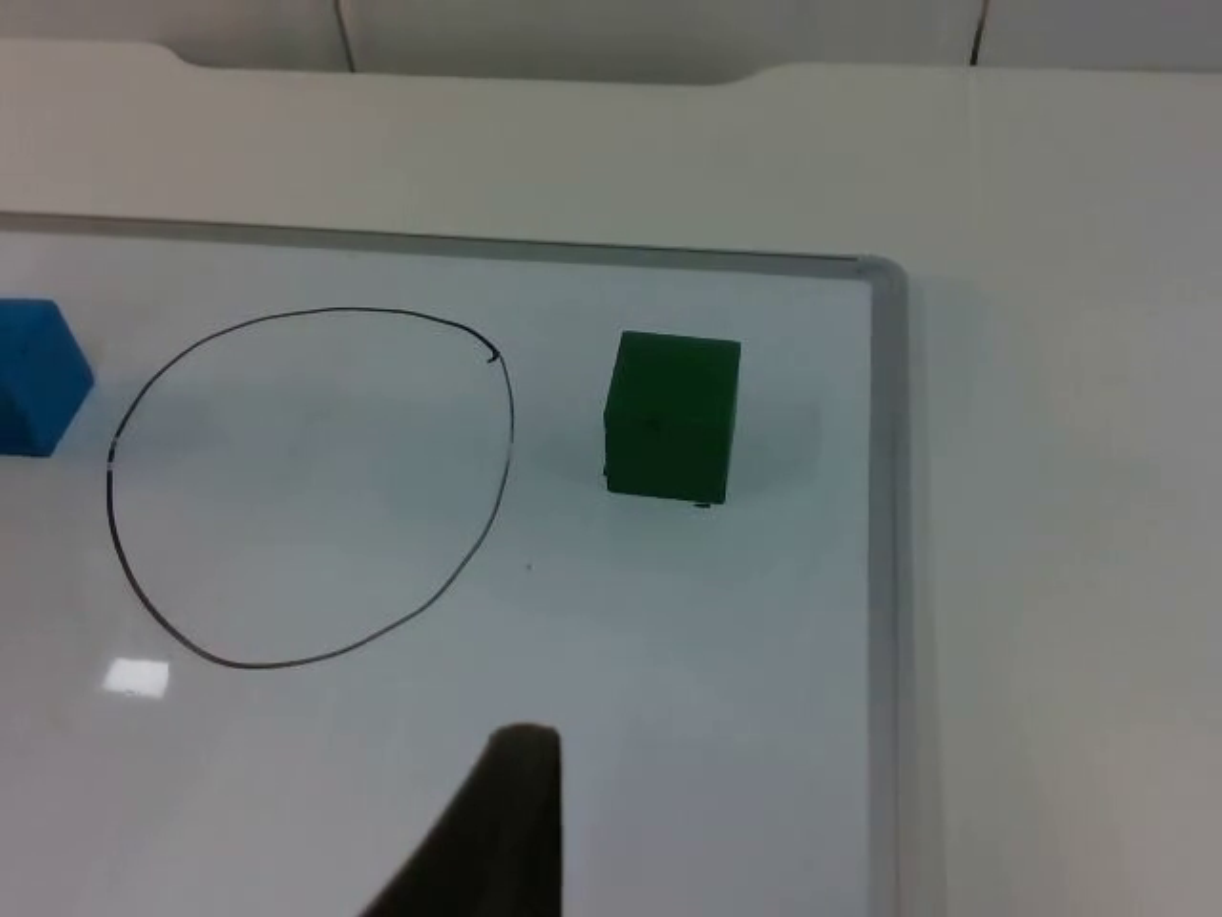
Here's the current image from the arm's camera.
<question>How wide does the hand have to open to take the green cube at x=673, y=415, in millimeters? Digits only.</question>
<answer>50</answer>
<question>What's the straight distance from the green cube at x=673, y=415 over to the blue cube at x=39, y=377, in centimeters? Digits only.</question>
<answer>27.7</answer>
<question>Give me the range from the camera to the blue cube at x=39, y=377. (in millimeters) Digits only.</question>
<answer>505</answer>
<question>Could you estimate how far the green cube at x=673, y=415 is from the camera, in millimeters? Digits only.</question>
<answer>445</answer>
